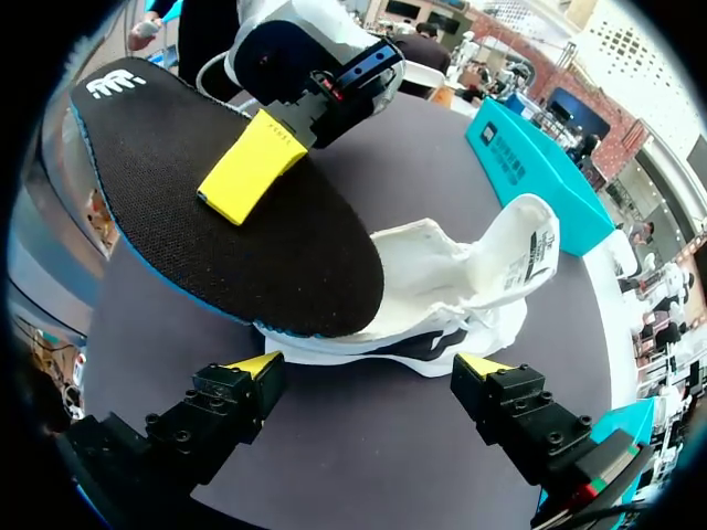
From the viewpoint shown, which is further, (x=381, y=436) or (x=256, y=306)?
(x=381, y=436)

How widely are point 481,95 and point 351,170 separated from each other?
499.4 centimetres

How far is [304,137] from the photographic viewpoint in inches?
3.19

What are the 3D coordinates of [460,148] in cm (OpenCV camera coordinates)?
(21.9, -29.9, 47.9)

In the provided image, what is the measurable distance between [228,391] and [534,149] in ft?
1.613

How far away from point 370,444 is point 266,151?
9.05 inches

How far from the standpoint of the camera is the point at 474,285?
167mm

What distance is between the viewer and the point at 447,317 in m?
0.134

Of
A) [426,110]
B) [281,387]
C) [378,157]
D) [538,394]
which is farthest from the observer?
[426,110]

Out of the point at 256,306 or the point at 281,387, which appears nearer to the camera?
the point at 256,306

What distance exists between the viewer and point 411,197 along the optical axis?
1.105 ft

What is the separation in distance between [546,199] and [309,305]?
0.395 meters

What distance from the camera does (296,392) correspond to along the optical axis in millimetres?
181

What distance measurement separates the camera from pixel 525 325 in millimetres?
277

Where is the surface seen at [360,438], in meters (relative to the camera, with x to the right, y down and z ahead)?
(-0.008, 0.153, 0.173)

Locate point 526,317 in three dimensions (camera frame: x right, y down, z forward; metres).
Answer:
(0.232, 0.068, 0.284)

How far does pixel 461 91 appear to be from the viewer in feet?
10.702

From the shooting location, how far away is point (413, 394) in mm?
204

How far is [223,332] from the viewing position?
0.187 m

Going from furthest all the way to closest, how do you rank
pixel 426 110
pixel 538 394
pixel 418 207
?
pixel 426 110 → pixel 418 207 → pixel 538 394

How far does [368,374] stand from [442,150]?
0.465 meters

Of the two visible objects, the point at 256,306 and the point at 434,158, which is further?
the point at 434,158

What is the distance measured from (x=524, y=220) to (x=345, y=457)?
0.238 metres
